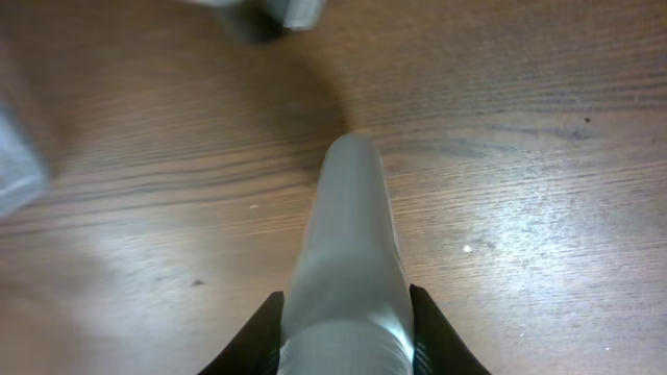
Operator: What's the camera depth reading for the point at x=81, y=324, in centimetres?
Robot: The image puts the point at x=81, y=324 at a depth of 27.4 centimetres.
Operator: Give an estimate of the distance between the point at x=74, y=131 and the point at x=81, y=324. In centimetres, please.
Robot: Straight-line distance, the point at x=74, y=131 to the point at x=81, y=324: 17.4 centimetres.
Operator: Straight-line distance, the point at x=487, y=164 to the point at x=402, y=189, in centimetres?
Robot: The distance from the point at x=487, y=164 to the point at x=402, y=189 is 4.6 centimetres.
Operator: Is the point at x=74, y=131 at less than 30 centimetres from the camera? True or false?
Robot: true
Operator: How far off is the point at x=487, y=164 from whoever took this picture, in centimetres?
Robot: In camera coordinates, the point at x=487, y=164 has a depth of 17.9 centimetres.
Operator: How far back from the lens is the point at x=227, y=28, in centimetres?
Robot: The camera depth at the point at x=227, y=28 is 16.2 centimetres.
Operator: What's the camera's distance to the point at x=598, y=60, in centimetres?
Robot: The depth of the point at x=598, y=60 is 15.2 centimetres.
